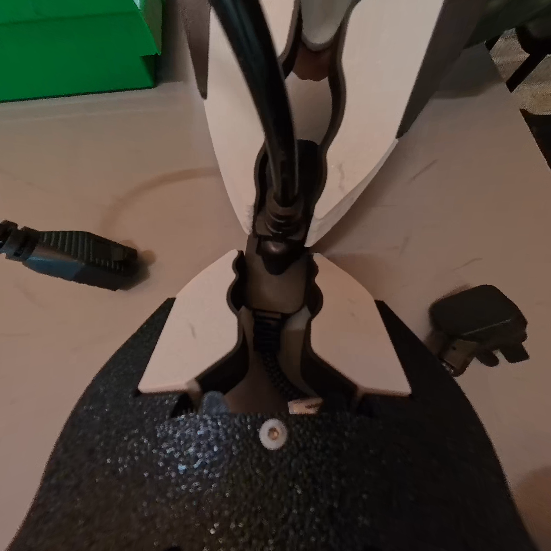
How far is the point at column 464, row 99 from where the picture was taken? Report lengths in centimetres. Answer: 19.3 cm.
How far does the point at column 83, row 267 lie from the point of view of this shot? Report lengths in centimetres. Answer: 12.7 cm.
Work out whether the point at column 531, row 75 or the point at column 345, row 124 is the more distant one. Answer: The point at column 531, row 75.
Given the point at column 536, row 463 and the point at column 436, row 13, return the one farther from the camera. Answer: The point at column 536, row 463.
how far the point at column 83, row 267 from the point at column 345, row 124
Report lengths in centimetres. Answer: 14.7 cm.
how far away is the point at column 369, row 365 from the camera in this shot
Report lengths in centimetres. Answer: 6.7 cm.
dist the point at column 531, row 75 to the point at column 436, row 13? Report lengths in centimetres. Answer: 180.9 cm.
